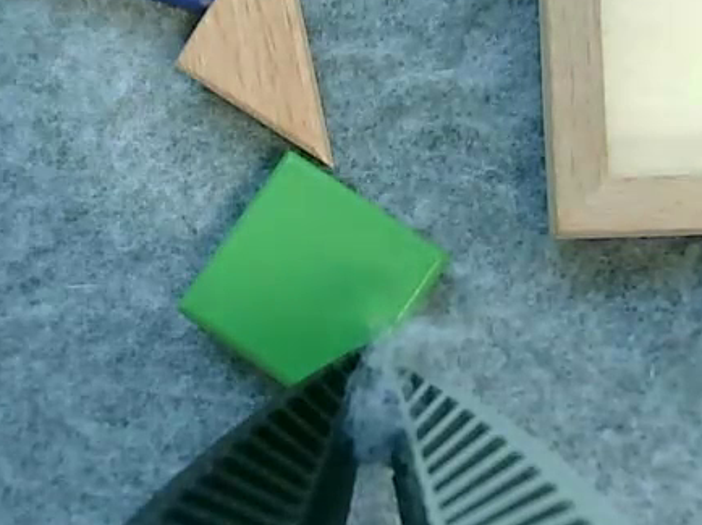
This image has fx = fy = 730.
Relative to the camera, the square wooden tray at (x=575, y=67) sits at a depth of 12.7 cm.
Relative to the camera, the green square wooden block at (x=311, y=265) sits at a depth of 13.0 cm.
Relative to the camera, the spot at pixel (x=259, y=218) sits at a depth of 13.2 cm.
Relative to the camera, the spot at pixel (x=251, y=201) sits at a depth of 14.3 cm.
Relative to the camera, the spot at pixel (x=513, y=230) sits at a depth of 13.6 cm.
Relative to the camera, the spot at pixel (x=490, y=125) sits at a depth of 13.8 cm.
